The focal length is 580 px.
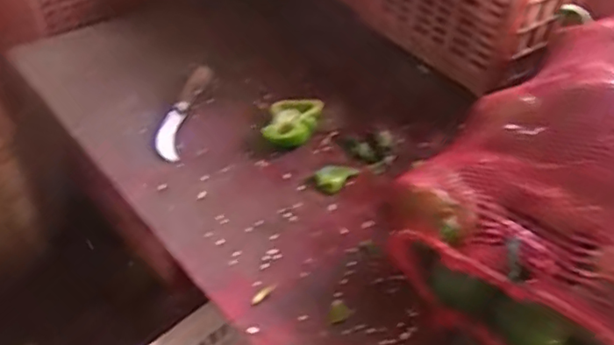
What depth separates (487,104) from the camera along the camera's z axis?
611 mm

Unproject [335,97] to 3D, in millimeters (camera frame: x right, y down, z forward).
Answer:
(44, -116, 904)

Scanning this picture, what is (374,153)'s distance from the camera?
31.09 inches

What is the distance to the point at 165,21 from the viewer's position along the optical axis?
3.848 feet

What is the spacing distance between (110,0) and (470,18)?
0.77 m

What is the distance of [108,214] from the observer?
978 millimetres

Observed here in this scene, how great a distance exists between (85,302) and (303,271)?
0.55 metres

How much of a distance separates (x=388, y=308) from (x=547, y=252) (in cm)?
18.4

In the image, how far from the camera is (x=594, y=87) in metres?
0.54

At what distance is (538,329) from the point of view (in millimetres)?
542

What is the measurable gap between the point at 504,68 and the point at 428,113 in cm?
13.2

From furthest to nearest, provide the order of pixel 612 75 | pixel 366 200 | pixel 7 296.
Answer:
pixel 7 296 > pixel 366 200 > pixel 612 75

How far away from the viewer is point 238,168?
0.76 meters

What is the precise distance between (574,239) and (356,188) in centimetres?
28.8

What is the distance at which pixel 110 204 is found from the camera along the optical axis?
96.3cm

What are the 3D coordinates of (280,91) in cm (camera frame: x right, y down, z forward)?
(-4.3, -13.0, 93.6)

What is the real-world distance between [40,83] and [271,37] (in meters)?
0.39

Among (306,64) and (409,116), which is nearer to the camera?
(409,116)

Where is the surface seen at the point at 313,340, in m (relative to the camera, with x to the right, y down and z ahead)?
(0.006, 0.164, 0.567)

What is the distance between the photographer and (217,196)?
716 millimetres

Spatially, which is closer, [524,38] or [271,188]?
[271,188]

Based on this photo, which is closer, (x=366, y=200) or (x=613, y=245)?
(x=613, y=245)

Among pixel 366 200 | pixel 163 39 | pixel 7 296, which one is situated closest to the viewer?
pixel 366 200
